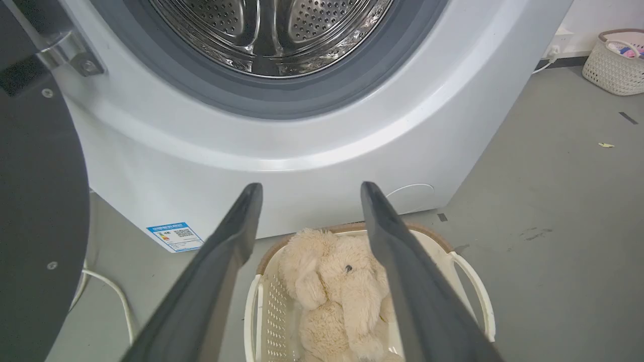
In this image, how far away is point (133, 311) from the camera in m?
0.48

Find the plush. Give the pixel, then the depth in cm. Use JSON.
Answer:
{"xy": [337, 286], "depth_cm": 34.2}

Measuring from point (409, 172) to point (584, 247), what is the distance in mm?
462

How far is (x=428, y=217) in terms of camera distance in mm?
573

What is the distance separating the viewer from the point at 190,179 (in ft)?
1.17

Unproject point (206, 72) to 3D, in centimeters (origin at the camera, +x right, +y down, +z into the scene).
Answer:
(-13.4, -12.3, 29.4)

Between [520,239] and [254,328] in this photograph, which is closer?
[254,328]

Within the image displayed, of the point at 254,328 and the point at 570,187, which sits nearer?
the point at 254,328

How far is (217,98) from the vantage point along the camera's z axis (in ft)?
0.95

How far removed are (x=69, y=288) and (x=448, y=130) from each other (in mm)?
492

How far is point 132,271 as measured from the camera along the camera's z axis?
1.737 feet

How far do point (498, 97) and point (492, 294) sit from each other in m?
0.38

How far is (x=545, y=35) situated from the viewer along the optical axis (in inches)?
10.36

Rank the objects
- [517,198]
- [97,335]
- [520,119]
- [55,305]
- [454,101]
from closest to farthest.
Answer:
1. [55,305]
2. [454,101]
3. [97,335]
4. [517,198]
5. [520,119]

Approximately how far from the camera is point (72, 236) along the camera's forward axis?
0.23 meters

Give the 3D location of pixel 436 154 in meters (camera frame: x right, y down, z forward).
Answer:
(0.193, -0.033, 0.396)

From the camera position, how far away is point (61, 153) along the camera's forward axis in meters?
0.21

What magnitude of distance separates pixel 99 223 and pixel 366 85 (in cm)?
72.7
